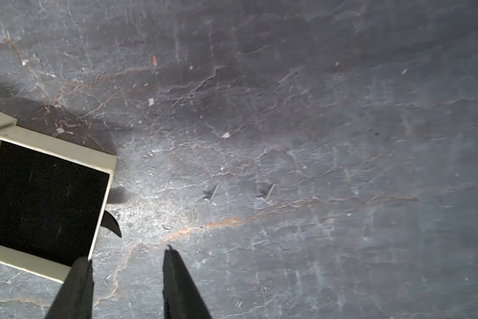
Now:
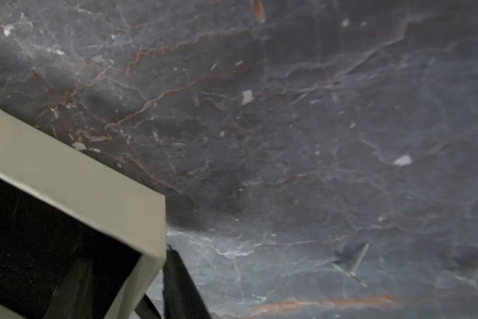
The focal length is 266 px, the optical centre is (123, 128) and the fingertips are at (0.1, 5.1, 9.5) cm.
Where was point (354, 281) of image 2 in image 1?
[215, 209]
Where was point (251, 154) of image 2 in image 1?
[155, 133]
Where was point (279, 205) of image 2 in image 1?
[172, 163]
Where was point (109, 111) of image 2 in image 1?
[79, 109]
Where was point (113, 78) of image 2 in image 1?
[82, 90]
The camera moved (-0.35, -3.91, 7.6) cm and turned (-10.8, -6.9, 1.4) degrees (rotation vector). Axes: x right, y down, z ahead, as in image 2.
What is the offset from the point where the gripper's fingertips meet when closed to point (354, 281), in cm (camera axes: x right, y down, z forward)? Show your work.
Match in image 1: (215, 209)
Lens distortion: small
Corrected for the turn = (215, 209) rotated by (10.8, 6.9, -1.4) degrees = (250, 157)
Shift in y = 157 − 281 = -124 px
Pixels from centre = 157 − 128 = 29 px
Depth = (focal length × move down − pixels from centre × move ahead) / shift = (266 × (-3.91) − 29 × 7.6) / (-124) = (-1040.06 − 220.4) / (-124) = -1260.46 / (-124) = 10.2 cm
Right of the camera ≈ 8.9 cm
Down from the camera ≈ 5.5 cm
From the fingertips = (right, down, depth) − fingertips = (8.9, 5.5, 10.2) − (0.1, 5.1, 9.5) = (8.8, 0.4, 0.7) cm
If I closed now, would that point be between the fingertips? no
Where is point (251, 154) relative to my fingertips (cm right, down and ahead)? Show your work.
Match in image 1: (155, 133)
Lens distortion: small
Corrected for the turn = (155, 133) rotated by (10.8, 6.9, -1.4) degrees = (188, 81)
Shift in y = 81 − 154 = -73 px
Pixels from centre = 81 − 128 = -47 px
Depth = (focal length × move down − pixels from centre × move ahead) / shift = (266 × (-3.91) − (-47) × 7.6) / (-73) = (-1040.06 − (-357.2)) / (-73) = -682.86 / (-73) = 9.4 cm
Right of the camera = (x − centre x) × depth / focal length = (251 − 123) × 9.4 / 266 = 4.5 cm
Down from the camera = (y − centre y) × depth / focal length = (154 − 128) × 9.4 / 266 = 0.9 cm
From the fingertips = (right, down, depth) − fingertips = (4.5, 0.9, 9.4) − (0.1, 5.1, 9.5) = (4.4, -4.2, -0.1) cm
If I closed now, would that point be between the fingertips? no
